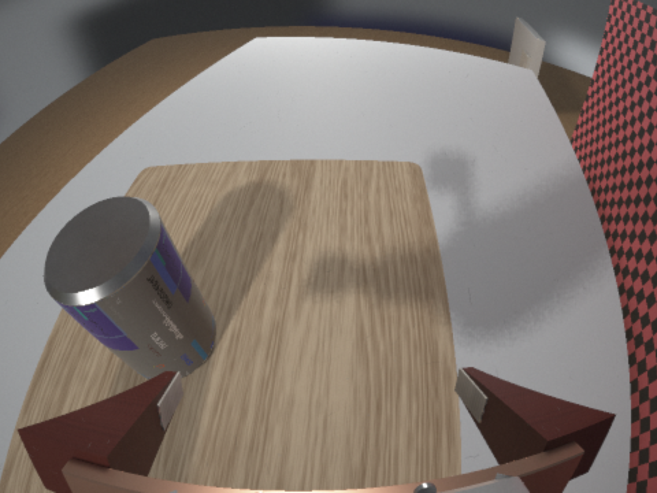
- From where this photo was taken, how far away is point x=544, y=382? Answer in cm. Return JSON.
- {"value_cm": 19.8}
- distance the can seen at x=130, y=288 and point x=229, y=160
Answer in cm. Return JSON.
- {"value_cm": 26.4}
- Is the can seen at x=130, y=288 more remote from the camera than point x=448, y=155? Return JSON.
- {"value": false}
